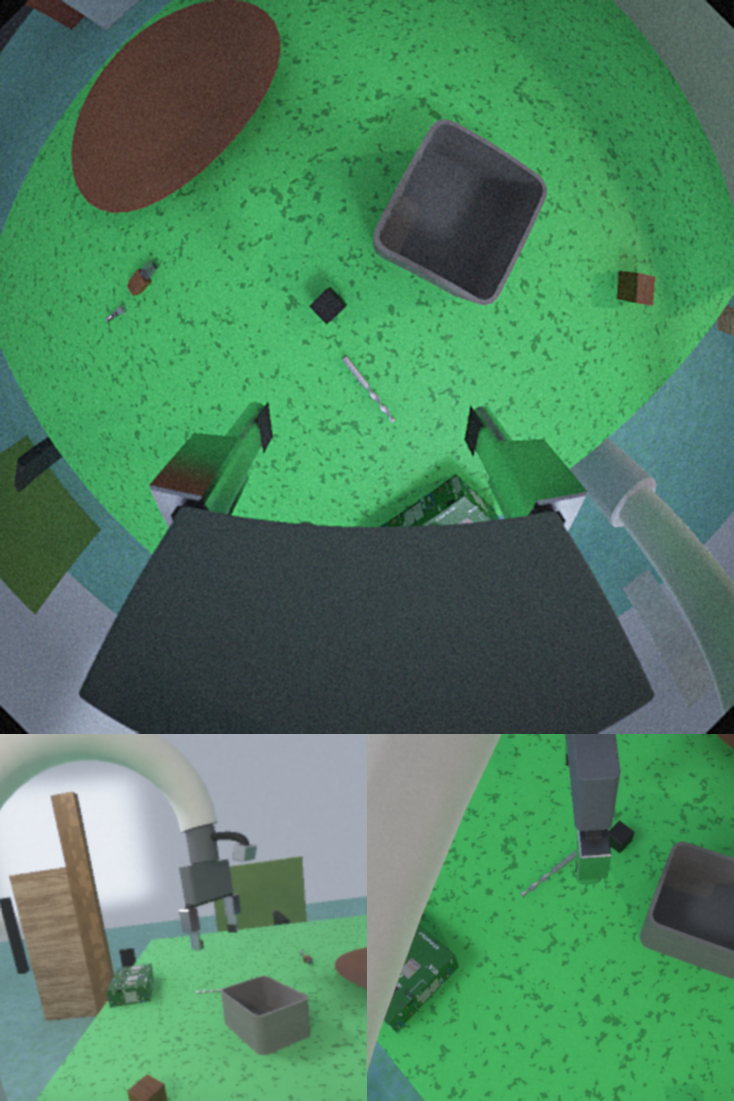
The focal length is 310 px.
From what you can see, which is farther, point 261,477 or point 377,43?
point 261,477

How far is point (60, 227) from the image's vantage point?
20.8cm

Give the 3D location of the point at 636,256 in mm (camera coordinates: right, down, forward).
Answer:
(274, -113, 217)

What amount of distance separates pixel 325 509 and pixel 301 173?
12.50 inches

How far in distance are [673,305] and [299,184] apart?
414 mm

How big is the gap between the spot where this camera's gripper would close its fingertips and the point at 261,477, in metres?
0.20

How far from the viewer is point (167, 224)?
0.22 m

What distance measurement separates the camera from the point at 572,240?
0.715 feet

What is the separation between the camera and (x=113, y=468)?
0.30 meters

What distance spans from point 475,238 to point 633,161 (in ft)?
0.74

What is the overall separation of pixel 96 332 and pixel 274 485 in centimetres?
26.1

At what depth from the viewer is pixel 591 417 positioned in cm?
27.0

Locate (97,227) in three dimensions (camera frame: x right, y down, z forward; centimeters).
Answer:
(-28.0, -14.5, 21.3)

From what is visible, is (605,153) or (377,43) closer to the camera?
(377,43)

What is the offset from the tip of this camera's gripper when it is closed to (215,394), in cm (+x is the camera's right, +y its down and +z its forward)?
(-14.2, -0.1, 11.5)

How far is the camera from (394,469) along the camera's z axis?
0.29 meters

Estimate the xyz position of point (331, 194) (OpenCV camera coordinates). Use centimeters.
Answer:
(-2.8, -13.3, 21.4)

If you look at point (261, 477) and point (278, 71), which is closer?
point (278, 71)

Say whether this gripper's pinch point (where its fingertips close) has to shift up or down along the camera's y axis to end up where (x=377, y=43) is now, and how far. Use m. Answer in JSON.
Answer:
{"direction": "up", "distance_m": 0.311}

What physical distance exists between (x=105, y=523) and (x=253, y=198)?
7.703 feet

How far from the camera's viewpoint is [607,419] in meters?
0.27

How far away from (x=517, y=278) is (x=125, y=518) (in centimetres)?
59.0

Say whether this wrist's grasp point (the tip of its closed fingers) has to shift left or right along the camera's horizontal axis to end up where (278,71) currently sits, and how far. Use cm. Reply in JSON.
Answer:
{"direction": "left", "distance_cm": 7.8}

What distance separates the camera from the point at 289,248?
0.744ft

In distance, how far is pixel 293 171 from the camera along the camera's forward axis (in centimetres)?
20.7
